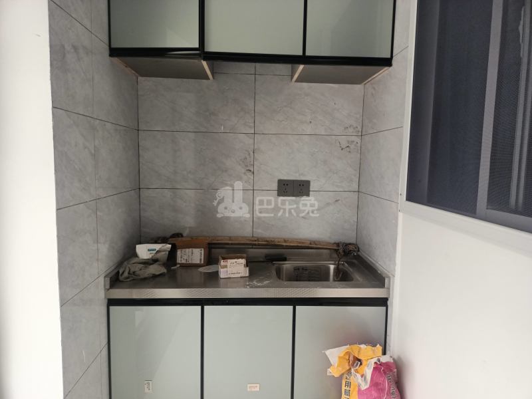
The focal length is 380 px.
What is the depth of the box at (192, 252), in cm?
195.5
